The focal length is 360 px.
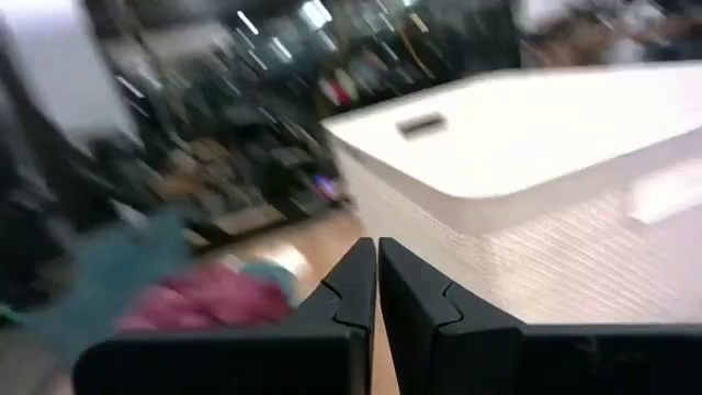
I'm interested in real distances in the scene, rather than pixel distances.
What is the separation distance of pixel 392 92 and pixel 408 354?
15.772 ft

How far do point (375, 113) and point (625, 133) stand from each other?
0.305m

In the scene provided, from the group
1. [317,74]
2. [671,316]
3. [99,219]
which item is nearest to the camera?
[671,316]

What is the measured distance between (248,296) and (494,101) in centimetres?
46.1

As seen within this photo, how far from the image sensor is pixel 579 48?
3.435 metres

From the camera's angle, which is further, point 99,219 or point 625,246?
point 99,219

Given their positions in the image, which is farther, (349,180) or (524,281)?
(349,180)

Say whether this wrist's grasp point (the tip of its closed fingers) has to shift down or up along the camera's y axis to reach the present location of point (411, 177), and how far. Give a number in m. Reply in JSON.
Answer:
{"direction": "up", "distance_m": 0.032}

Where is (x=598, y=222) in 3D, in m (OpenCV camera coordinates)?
(0.145, 0.014, 0.206)

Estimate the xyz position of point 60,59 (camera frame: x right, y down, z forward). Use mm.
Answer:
(-2544, -1214, 3124)

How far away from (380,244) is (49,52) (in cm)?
417.8

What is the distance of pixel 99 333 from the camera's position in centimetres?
44.4

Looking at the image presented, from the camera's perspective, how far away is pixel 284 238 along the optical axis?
2.382 ft

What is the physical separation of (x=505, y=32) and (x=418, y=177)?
4.691 m

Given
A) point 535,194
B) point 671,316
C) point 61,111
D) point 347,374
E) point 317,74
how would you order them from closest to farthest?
point 347,374 → point 535,194 → point 671,316 → point 61,111 → point 317,74

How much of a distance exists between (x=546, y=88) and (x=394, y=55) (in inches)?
173.42

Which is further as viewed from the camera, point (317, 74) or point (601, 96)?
point (317, 74)

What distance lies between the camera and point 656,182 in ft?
0.679

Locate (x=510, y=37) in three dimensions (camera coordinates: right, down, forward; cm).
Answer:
(187.1, -184.8, 411.7)

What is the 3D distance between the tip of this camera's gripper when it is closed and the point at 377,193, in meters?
0.251

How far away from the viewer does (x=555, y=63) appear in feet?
12.060

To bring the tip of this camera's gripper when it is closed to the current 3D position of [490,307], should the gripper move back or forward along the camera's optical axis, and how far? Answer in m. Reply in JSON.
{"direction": "back", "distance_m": 0.046}

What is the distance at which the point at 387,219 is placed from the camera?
0.356 m

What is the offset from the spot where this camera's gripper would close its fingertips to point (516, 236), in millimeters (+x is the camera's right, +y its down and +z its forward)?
(81, 3, 86)

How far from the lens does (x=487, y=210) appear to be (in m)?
0.185

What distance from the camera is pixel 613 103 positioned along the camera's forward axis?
1.294ft

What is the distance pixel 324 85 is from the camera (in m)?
4.431
